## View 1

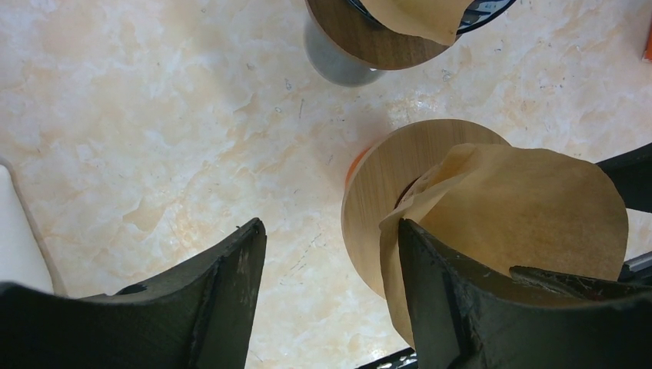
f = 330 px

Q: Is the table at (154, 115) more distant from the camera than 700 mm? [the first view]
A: No.
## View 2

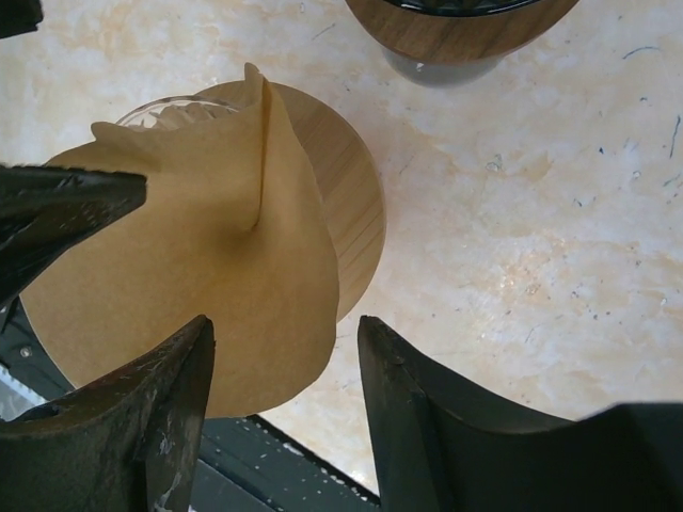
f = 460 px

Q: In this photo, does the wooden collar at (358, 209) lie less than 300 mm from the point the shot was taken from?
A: Yes.
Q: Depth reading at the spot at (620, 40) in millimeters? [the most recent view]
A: 288
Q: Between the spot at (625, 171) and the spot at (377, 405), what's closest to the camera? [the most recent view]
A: spot at (377, 405)
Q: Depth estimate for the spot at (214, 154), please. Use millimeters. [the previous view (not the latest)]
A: 320
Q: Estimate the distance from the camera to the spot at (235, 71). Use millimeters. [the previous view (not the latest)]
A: 309
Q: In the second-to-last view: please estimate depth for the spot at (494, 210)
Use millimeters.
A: 165
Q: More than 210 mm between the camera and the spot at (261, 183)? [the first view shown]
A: Yes.
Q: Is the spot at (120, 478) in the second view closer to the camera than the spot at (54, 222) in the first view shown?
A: Yes.
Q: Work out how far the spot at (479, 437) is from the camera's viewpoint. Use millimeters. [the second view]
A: 58
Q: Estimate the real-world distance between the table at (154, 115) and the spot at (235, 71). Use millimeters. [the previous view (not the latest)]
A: 87
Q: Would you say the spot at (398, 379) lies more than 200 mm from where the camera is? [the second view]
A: No.
